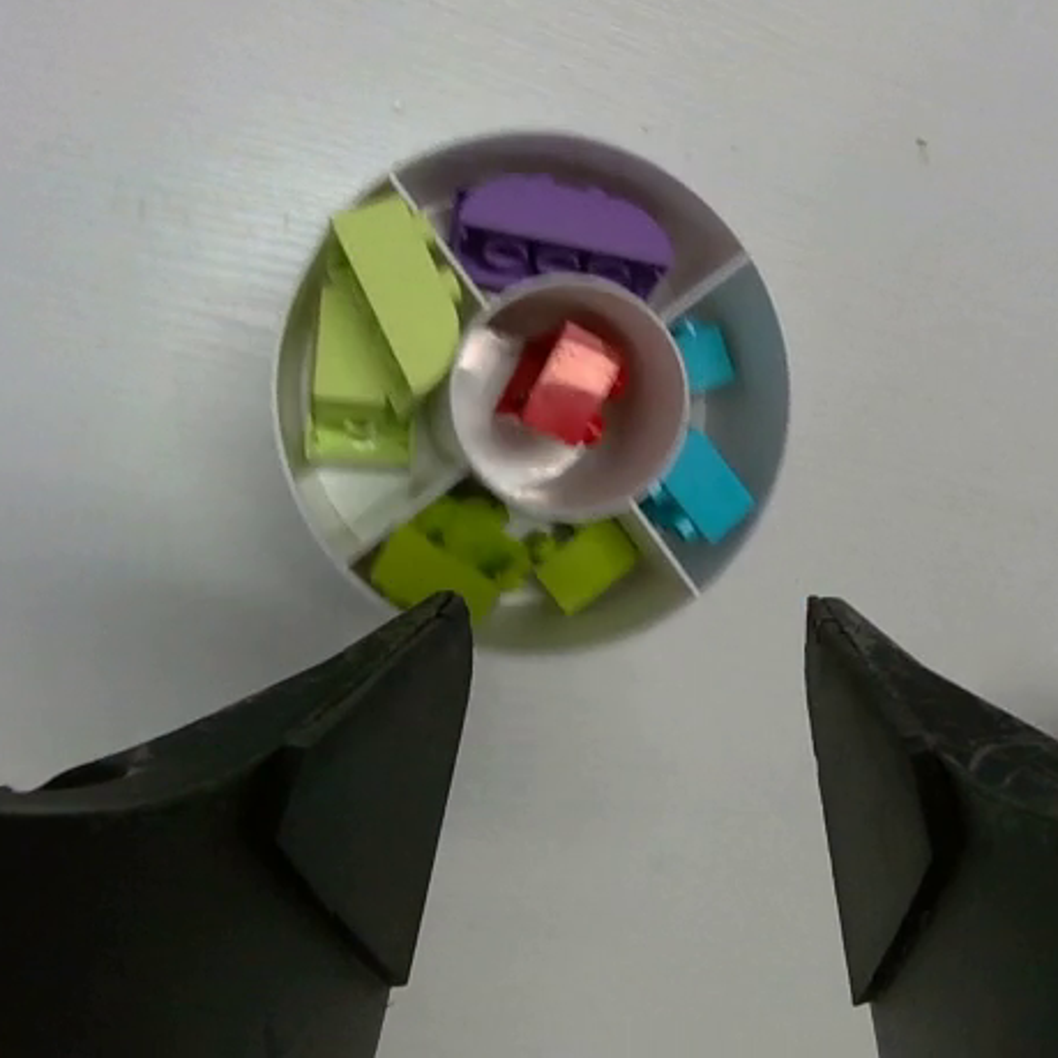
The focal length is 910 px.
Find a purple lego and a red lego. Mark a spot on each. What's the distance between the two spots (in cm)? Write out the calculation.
Purple lego: at (517, 227), depth ≈ 25.4 cm
Red lego: at (570, 372), depth ≈ 24.3 cm
Offset across the image ≈ 4.6 cm
Depth offset = 25.4 - 24.3 = 1.1 cm
Distance = √(offset across the image² + depth offset²) = √(4.6² + 1.1²) = 4.7 cm
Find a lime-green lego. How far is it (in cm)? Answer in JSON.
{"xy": [416, 568], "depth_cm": 23.9}
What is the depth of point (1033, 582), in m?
0.431
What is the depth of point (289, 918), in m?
0.080
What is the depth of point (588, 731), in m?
0.367
